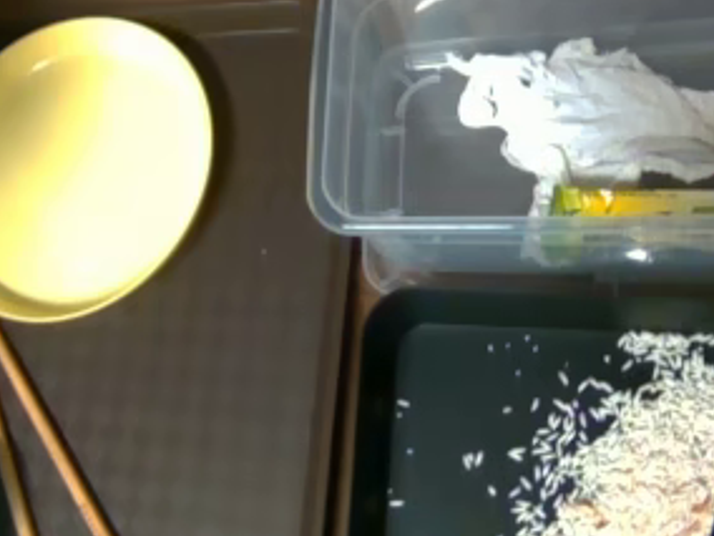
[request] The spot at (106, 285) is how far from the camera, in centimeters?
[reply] 44.6
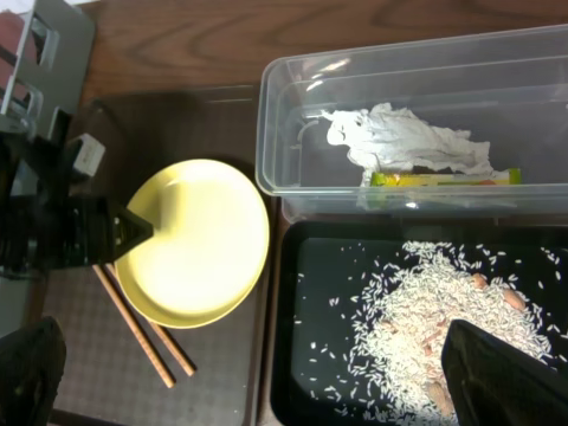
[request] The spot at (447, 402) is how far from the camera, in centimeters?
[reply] 34.4
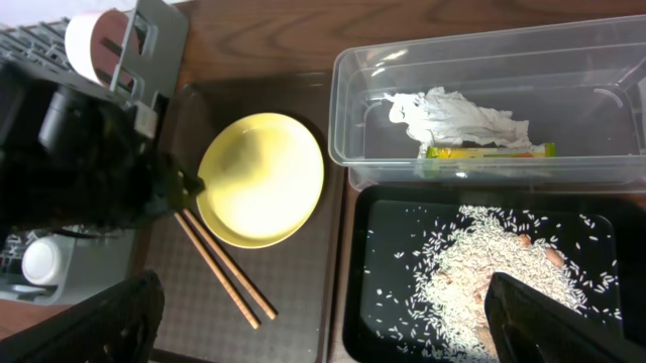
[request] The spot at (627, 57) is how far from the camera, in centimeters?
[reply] 34.0
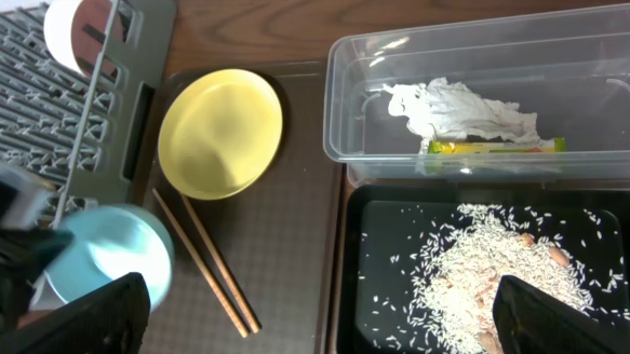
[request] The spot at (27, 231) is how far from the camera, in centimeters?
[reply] 28.3
